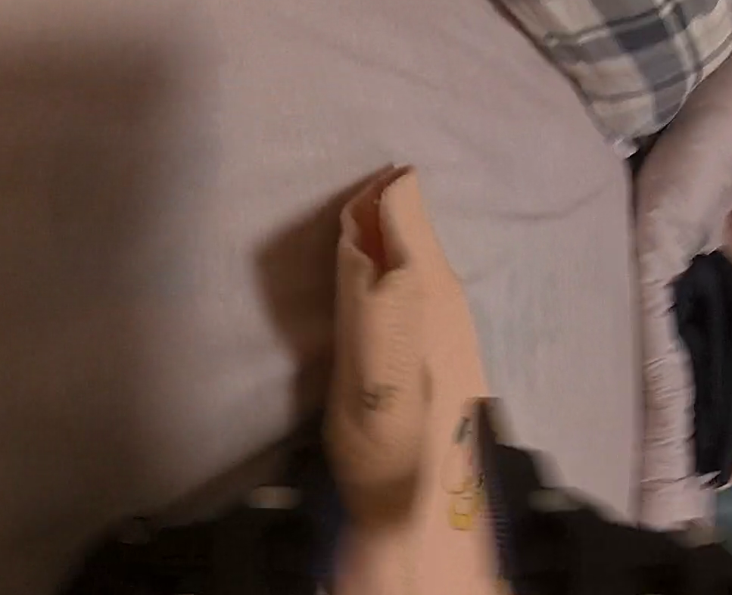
- Of the spot at <615, 550> and the spot at <465, 148>, which sits deeper in the scene?
= spot at <465, 148>
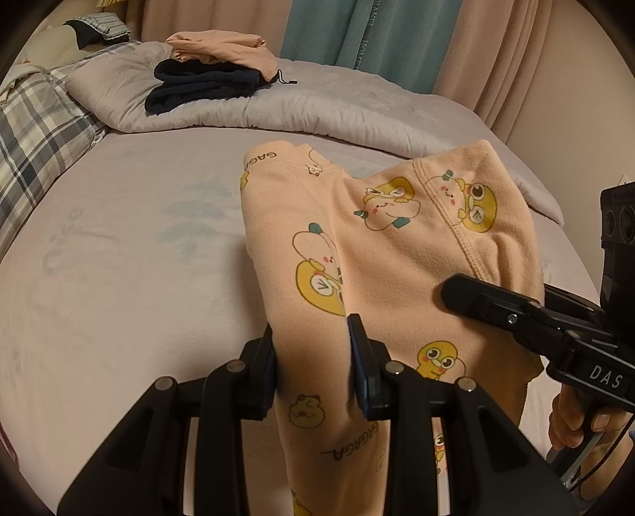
- Of the spot at <389, 94> and the spot at <261, 178>, which sits deeper in the scene?
= spot at <389, 94>
